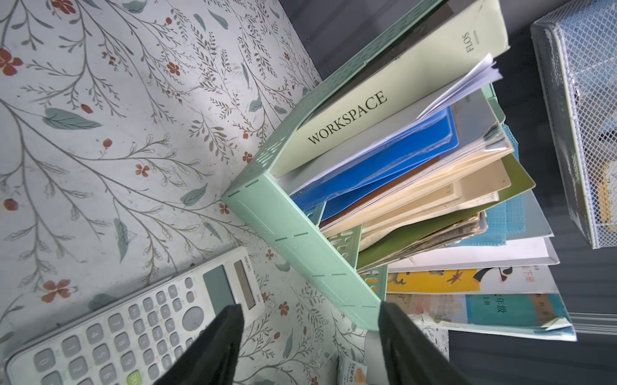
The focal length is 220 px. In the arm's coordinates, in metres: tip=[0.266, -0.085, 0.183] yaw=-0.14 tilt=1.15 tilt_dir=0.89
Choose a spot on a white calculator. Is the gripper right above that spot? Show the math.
White calculator: pixel (133, 317)
Spot straight below the gripper: (173, 306)
Gap right in the picture ≈ -0.027 m
Gap up in the picture ≈ -0.007 m
Picture right, in the arm's axes = (cos(yaw), sin(yaw)) = (cos(-0.14), sin(-0.14)) = (0.990, -0.140)
Picture up, in the arm's axes = (-sin(yaw), cos(yaw)) = (0.140, 0.990)
Move = gap right × picture right + gap up × picture up = -0.027 × (0.990, -0.140) + (-0.007) × (0.140, 0.990) = (-0.028, -0.003) m
Target = tip + move = (0.266, -0.085) + (-0.028, -0.003) = (0.238, -0.088) m
Distance to move = √((-0.028)² + (-0.003)²) = 0.028 m
Lined up (within 0.02 m)? 0.028 ≥ 0.02, so no
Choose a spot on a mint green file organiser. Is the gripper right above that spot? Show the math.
Mint green file organiser: pixel (300, 239)
Spot straight below the gripper: (173, 306)
Gap right in the picture ≈ 0.109 m
Gap up in the picture ≈ 0.066 m
Picture right, in the arm's axes = (cos(yaw), sin(yaw)) = (cos(-0.14), sin(-0.14)) = (0.990, -0.140)
Picture up, in the arm's axes = (-sin(yaw), cos(yaw)) = (0.140, 0.990)
Move = gap right × picture right + gap up × picture up = 0.109 × (0.990, -0.140) + 0.066 × (0.140, 0.990) = (0.117, 0.050) m
Target = tip + move = (0.266, -0.085) + (0.117, 0.050) = (0.383, -0.035) m
Distance to move = √(0.117² + 0.050²) = 0.127 m
Lined up (within 0.02 m)? 0.127 ≥ 0.02, so no
